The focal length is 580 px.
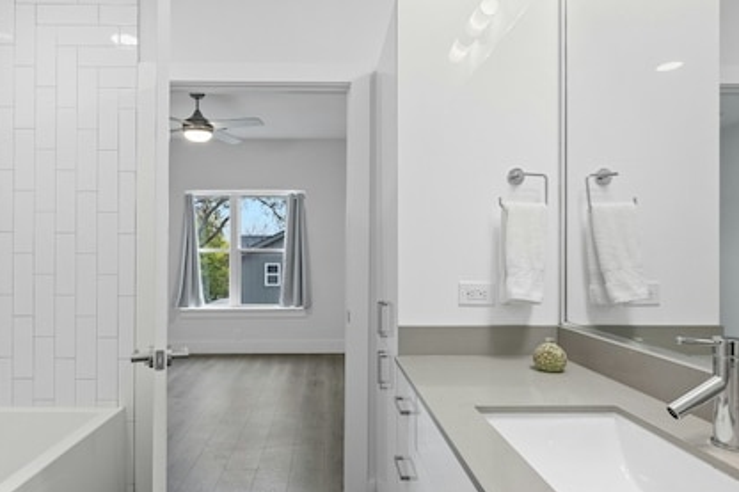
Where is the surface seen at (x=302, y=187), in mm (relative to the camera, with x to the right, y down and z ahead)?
(-794, -687, 6828)

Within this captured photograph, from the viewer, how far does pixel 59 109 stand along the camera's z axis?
8.45 ft

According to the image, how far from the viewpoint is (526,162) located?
2.00 meters

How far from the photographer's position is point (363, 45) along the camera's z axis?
2.69 metres

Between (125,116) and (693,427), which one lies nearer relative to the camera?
(693,427)

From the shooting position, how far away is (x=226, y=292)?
692cm

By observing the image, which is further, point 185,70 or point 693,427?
point 185,70

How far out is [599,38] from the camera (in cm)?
177

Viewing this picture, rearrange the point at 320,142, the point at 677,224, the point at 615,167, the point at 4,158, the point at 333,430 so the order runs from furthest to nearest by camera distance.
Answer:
1. the point at 320,142
2. the point at 333,430
3. the point at 4,158
4. the point at 615,167
5. the point at 677,224

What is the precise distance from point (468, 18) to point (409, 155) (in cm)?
49

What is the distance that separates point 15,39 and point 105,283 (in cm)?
118

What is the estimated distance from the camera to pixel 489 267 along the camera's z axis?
197 cm

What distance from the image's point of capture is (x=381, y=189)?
2388 mm

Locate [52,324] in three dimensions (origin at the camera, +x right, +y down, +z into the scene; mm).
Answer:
(-1455, 358, 2581)

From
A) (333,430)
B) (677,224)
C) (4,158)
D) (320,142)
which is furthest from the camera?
(320,142)

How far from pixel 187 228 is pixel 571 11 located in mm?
5584

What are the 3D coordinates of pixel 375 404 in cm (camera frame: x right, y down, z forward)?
(2, 72, 266)

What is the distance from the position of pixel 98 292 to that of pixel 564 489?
2173 mm

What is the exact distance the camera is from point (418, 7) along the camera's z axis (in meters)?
1.96

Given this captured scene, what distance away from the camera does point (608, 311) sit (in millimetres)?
1767

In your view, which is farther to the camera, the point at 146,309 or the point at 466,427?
the point at 146,309

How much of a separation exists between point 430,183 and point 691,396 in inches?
42.5

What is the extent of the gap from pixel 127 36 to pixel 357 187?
1.26m
